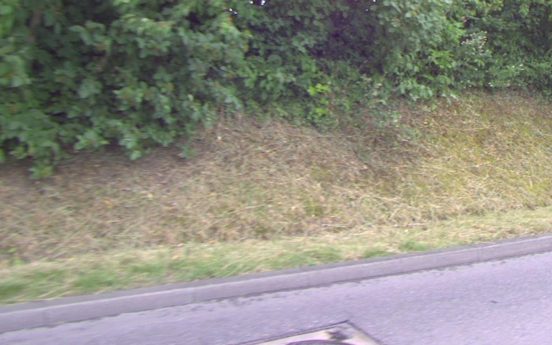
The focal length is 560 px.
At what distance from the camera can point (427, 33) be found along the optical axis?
844 cm

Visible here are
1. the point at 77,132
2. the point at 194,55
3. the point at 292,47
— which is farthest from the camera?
the point at 292,47

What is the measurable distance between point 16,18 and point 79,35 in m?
1.05

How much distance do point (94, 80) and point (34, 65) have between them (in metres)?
0.91

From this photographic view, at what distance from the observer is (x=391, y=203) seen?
7246 millimetres

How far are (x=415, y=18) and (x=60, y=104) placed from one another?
4.39 meters

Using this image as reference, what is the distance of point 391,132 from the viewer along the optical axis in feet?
27.6

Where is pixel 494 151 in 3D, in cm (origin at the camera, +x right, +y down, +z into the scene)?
(363, -32, 895)

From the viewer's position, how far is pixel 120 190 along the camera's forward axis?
6.18 metres

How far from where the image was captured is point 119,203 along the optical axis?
239 inches

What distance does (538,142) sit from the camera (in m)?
9.61

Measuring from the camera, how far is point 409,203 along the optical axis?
24.3 feet

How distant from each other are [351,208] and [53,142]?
346cm

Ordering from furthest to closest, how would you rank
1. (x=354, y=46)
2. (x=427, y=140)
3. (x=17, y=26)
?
(x=354, y=46) > (x=427, y=140) > (x=17, y=26)

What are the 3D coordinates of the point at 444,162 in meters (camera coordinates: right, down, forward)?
(2.57, -0.14, 8.27)

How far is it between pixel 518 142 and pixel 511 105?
121 centimetres

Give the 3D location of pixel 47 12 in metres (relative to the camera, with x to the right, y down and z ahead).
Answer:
(-2.31, -1.58, 5.83)

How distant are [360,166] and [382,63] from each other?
1758mm

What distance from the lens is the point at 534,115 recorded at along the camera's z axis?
10.2 meters

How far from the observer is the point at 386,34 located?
7.67 m

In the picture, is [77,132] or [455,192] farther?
[455,192]

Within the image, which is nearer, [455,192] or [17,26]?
[17,26]

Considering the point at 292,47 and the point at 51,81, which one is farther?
the point at 292,47
